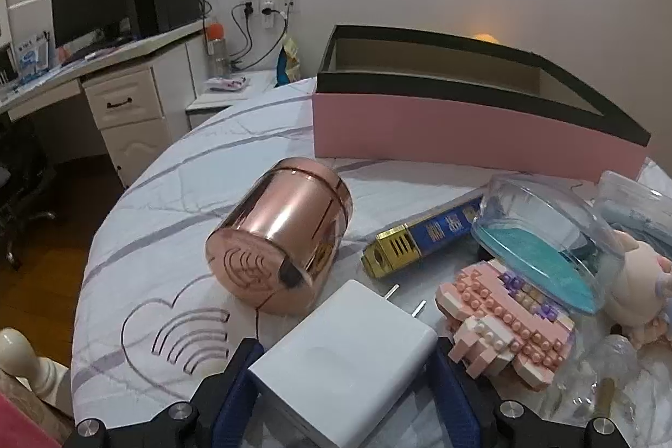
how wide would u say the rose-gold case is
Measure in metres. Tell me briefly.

The rose-gold case measures 0.040 meters across.

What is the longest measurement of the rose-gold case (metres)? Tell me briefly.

The true length of the rose-gold case, not its pixel size, is 0.061 meters.

